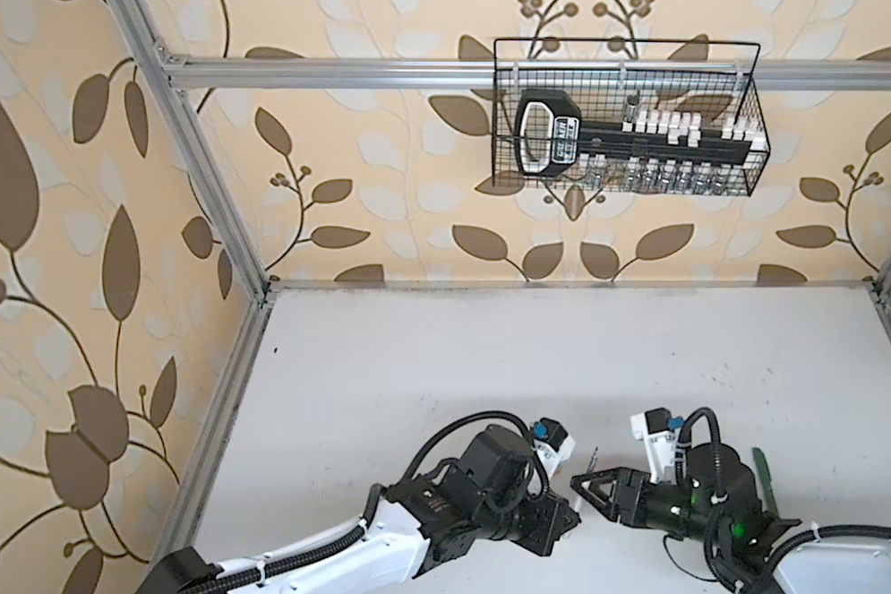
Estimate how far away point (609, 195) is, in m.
1.121
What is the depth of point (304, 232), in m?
1.180
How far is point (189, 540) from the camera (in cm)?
94.1
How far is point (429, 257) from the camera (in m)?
1.210
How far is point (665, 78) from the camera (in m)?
0.917
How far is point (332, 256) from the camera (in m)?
1.213
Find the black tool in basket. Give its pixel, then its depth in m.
(552, 139), 0.853 m
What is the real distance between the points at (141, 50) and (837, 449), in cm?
114.0
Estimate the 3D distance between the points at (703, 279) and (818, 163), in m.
0.287
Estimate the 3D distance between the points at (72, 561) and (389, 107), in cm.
73.3
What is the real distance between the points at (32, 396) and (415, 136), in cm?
61.1
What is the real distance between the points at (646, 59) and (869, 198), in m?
0.470
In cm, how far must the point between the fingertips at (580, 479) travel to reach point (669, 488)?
12.4
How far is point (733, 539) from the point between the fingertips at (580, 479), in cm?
21.9
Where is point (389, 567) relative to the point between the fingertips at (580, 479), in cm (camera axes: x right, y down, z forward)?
-18.5, 1.8, -29.3
